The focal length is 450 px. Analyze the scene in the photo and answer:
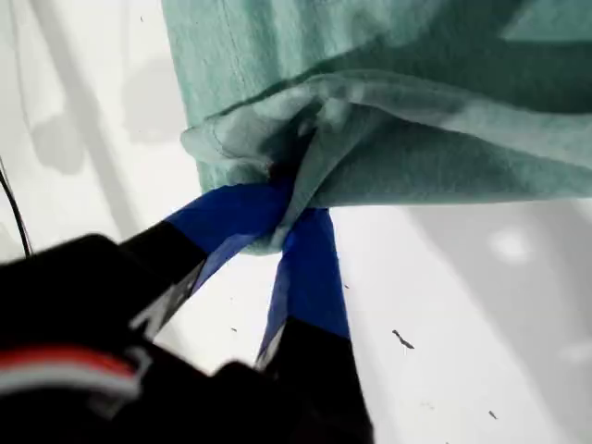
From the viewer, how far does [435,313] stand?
0.620 ft

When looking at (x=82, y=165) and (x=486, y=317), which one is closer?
(x=486, y=317)

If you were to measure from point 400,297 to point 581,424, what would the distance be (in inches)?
3.13

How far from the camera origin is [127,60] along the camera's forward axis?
24.6cm

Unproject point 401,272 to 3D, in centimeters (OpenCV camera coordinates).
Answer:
(4.5, 2.1, 18.9)

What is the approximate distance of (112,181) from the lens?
0.314 m

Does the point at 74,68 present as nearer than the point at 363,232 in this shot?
No

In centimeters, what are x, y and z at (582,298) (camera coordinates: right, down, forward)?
(9.4, 2.5, 15.0)

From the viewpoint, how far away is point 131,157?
0.288 metres

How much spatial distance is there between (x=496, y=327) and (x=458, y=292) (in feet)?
0.063

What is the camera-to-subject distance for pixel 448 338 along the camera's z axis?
0.192 metres

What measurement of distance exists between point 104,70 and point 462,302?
226 mm

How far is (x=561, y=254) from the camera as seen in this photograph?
14.9cm

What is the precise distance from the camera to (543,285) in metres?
0.157

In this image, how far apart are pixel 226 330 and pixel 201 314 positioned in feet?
0.079

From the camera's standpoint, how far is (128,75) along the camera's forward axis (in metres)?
0.251
